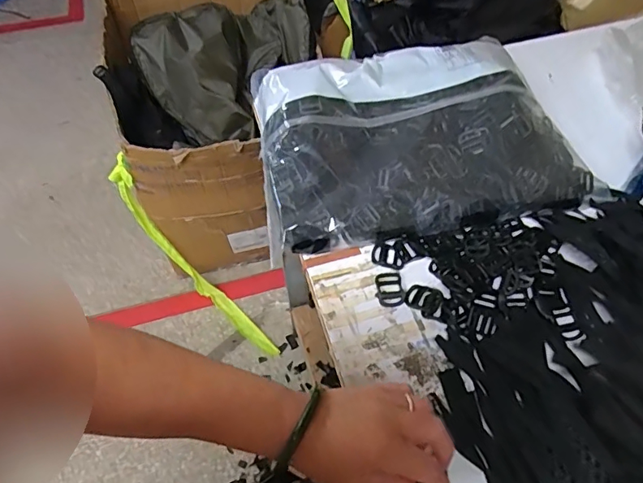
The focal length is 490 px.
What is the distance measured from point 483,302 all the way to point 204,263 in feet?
3.05

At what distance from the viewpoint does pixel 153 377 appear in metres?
0.35

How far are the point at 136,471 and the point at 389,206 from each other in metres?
0.95

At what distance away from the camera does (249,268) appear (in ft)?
4.45

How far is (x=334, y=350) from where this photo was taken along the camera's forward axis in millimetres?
468

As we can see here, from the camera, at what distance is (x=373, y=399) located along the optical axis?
0.37 meters

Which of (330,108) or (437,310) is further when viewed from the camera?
(330,108)

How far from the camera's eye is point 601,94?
637 mm

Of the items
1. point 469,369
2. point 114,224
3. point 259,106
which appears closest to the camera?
point 469,369

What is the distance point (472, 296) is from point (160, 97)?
0.86 meters

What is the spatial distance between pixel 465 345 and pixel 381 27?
66.8 cm

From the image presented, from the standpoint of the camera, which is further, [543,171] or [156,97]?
[156,97]

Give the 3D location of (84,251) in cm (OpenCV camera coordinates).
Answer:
(-68.9, 3.0, 141.4)

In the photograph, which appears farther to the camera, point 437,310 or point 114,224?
point 114,224

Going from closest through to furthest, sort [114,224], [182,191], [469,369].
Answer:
[469,369]
[182,191]
[114,224]

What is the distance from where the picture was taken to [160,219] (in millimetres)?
1080

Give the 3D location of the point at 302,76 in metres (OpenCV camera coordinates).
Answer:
(-0.022, -0.192, 0.564)

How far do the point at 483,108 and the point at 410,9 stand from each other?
0.42m

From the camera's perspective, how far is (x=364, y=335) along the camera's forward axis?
47.5 centimetres

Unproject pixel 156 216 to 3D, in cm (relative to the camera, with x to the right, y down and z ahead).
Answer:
(-36.4, -5.5, 107.0)

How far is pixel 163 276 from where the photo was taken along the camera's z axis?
4.358 feet

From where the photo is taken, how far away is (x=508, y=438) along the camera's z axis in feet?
1.39

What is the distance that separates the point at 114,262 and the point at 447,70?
1.03 meters
